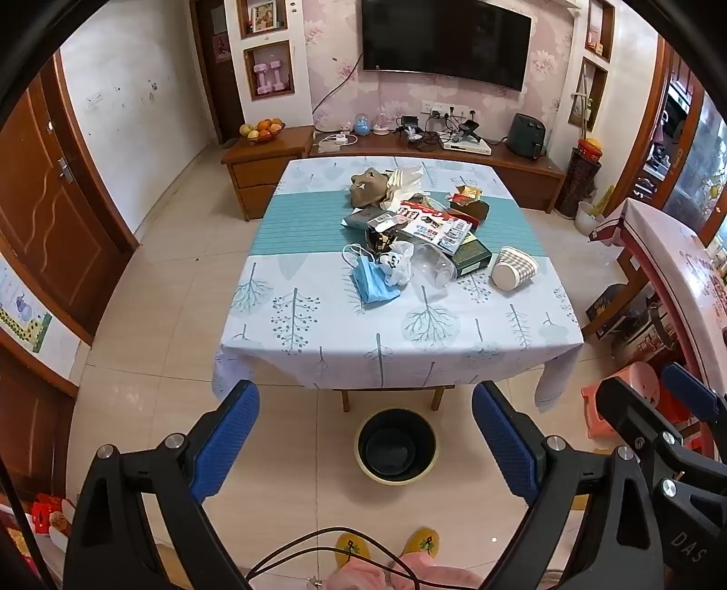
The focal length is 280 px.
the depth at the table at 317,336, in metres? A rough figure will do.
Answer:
Close to 0.43m.
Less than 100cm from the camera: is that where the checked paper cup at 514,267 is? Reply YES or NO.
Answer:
YES
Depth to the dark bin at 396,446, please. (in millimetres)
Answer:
The camera is 897mm from the dark bin at 396,446.
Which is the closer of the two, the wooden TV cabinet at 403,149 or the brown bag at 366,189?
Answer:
Going with the brown bag.
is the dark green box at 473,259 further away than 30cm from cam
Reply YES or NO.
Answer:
YES
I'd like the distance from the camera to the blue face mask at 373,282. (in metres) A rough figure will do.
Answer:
0.46m.
